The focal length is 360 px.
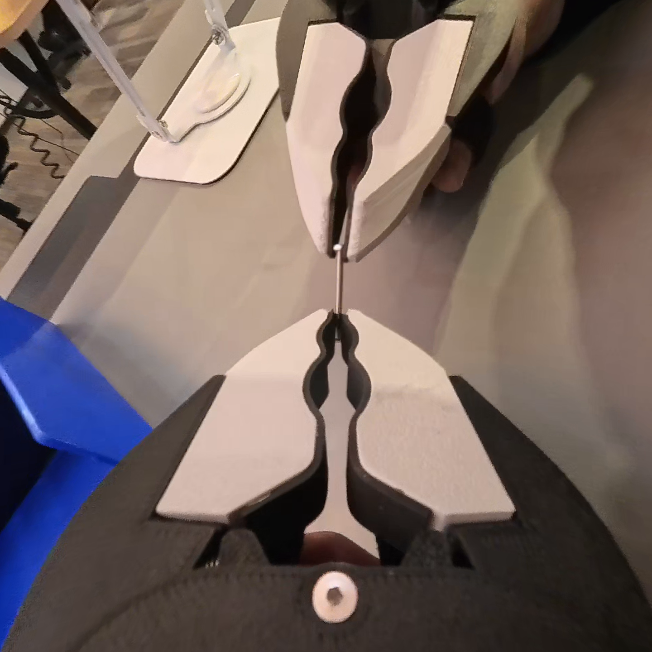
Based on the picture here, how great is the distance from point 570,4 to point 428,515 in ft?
1.058

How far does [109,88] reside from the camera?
9.527 feet

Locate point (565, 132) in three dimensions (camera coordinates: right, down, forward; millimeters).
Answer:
(146, -116, 224)

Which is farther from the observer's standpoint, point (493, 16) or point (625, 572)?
point (493, 16)

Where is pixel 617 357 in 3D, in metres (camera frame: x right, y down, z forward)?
(0.136, 0.016, 0.164)

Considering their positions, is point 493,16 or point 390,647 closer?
point 390,647

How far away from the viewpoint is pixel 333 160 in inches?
5.43

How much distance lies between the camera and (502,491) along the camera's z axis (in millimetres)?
64

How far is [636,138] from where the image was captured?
0.665ft

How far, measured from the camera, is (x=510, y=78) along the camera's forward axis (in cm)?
18.5

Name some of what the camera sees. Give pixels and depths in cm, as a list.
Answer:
- grey table [609, 332]: 17.0 cm

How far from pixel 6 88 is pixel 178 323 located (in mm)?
4769

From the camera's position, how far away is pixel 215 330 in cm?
28.4

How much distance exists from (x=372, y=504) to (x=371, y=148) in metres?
0.117

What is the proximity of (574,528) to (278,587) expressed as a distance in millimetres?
49

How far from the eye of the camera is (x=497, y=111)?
9.97 inches

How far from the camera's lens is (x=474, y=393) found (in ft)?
0.284

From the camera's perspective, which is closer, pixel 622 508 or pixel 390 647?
pixel 390 647
